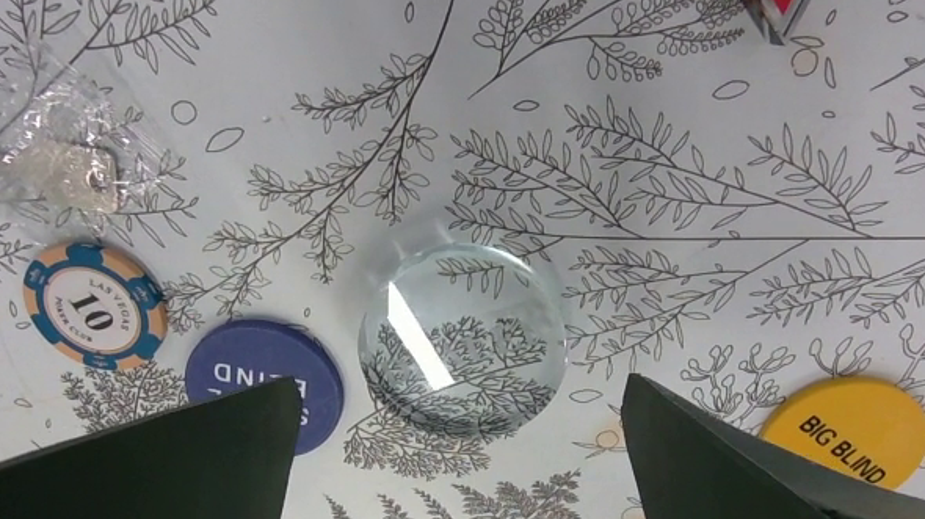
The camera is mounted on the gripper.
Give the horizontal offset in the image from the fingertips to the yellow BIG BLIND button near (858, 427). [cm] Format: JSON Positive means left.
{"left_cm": -11.6}

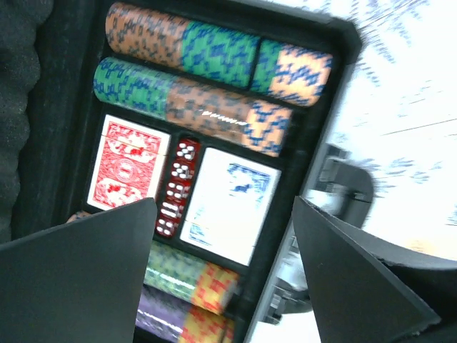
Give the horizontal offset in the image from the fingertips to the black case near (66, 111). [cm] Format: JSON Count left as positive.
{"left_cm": 13.4}

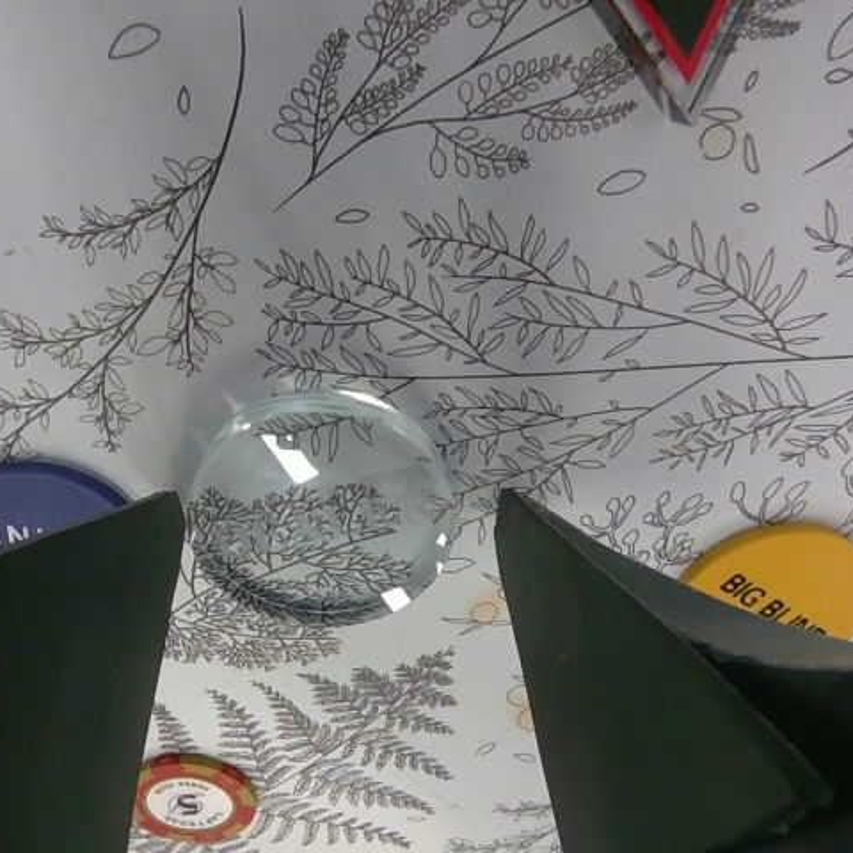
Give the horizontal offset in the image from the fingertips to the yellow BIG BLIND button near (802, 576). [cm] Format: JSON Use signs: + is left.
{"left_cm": -10.8}

